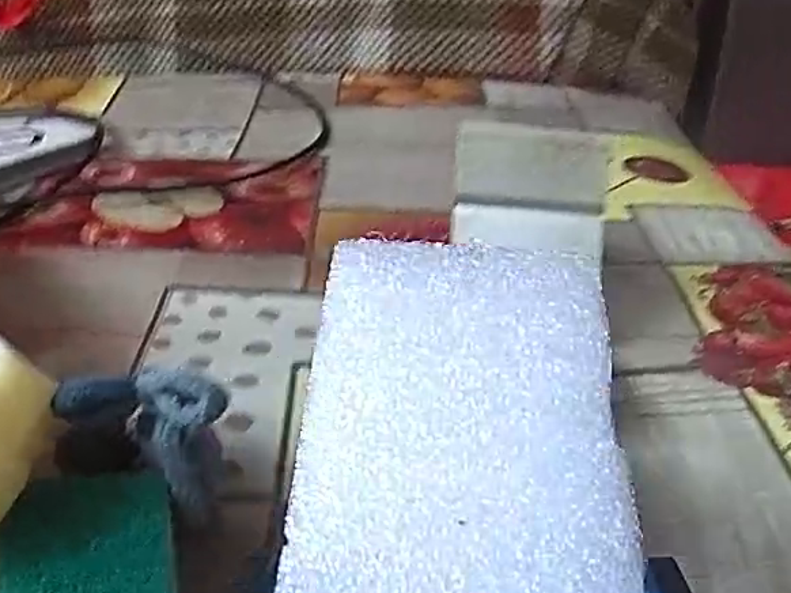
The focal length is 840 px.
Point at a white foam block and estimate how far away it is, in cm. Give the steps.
Pixel: (464, 487)
Edges: (290, 482), (634, 503)
Size in the image = √((634 - 290)² + (503 - 482)²) = 345 px
Real size ≈ 4.9 cm
Distance = focal length × real size / size in the image = 840 × 4.9 / 345 = 11.9 cm
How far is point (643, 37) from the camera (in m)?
0.653
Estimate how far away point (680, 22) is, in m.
0.656
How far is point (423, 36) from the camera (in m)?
0.655
